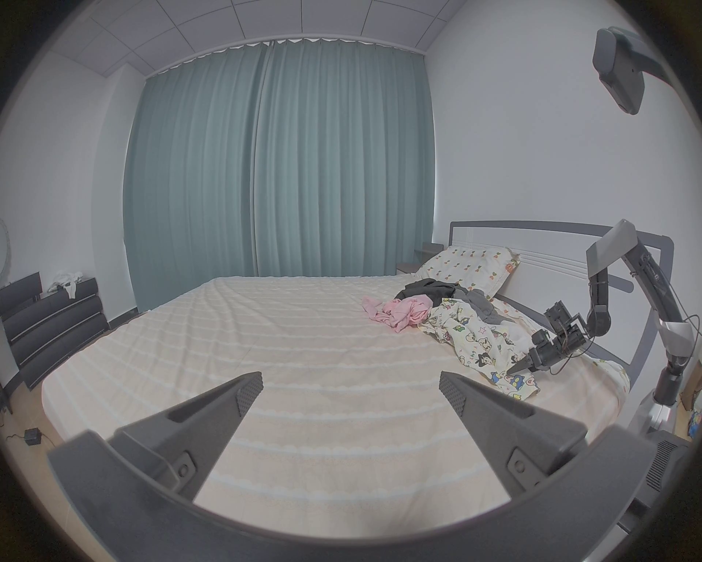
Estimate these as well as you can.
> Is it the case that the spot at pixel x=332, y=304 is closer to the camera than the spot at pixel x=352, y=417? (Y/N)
N
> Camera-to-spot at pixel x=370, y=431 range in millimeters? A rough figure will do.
293 mm
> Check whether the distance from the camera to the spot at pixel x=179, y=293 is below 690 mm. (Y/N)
N
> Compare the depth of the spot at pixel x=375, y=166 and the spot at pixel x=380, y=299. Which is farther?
the spot at pixel x=375, y=166
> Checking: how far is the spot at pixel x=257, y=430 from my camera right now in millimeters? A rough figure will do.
274 mm
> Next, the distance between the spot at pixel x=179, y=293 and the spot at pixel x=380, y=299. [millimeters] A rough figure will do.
1979 mm
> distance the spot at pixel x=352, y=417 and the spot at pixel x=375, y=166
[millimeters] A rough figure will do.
1793 mm
